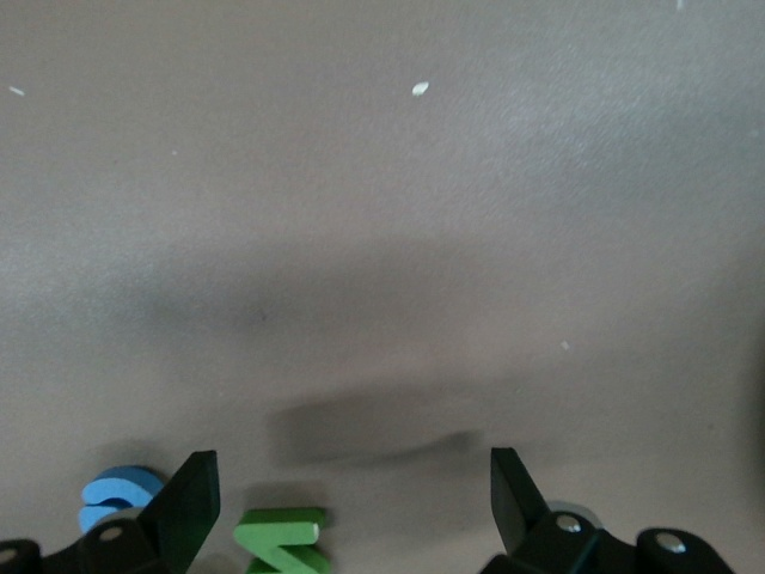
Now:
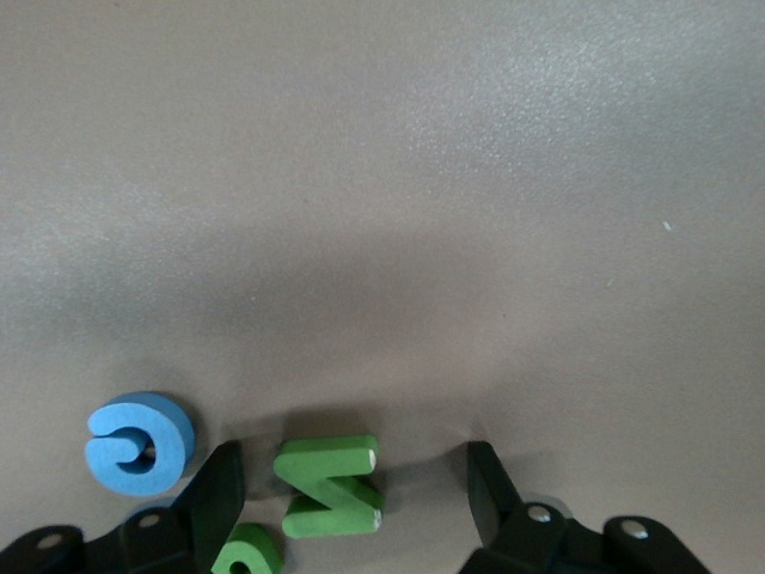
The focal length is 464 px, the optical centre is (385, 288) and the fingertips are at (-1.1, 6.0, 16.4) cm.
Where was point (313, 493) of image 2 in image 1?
[267, 557]
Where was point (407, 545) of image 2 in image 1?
out of view
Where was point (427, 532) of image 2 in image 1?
out of view
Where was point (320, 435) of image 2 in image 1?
[276, 507]
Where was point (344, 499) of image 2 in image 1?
[293, 564]
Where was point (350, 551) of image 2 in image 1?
out of view
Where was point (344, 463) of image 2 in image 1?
[292, 534]
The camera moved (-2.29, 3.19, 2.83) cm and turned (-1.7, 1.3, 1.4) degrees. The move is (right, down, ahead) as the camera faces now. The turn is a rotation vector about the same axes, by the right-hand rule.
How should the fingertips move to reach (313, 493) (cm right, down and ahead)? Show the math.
In image 1: (267, 557)
Lens distortion: small
Without the rotation = (267, 557) rotated by (1.7, -1.3, -1.4) degrees = (264, 543)
Shift in y = 543 - 493 = 50 px
Pixels from centre = 543 - 288 = 255 px
Depth = (focal length · move down - pixels from centre · move ahead) / shift = (464 · 3.19 - 255 · 2.83) / 50 = (1480.16 - 721.65) / 50 = 758.51 / 50 = 15.2 cm
Right of the camera = (x - centre x) · depth / focal length = (313 - 385) · 15.2 / 464 = -2.4 cm
Down from the camera = (y - centre y) · depth / focal length = (493 - 288) · 15.2 / 464 = 6.7 cm
From the fingertips = (right, down, depth) - fingertips = (-2.4, 6.7, 15.2) - (-1.1, 6.0, 16.4) = (-1.3, 0.7, -1.2) cm
Between the fingers? yes
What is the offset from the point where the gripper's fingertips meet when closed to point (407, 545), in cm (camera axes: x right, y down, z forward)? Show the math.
In image 1: out of view, so can't triangulate
Estimated depth ≈ 15.4 cm
Right of the camera = (x - centre x) · depth / focal length = (407 - 385) · 15.4 / 464 = 0.7 cm
Down from the camera = (y - centre y) · depth / focal length = (545 - 288) · 15.4 / 464 = 8.5 cm
From the fingertips = (right, down, depth) - fingertips = (0.7, 8.5, 15.4) - (-1.1, 6.0, 16.4) = (1.8, 2.5, -1.0) cm
Between the fingers? no
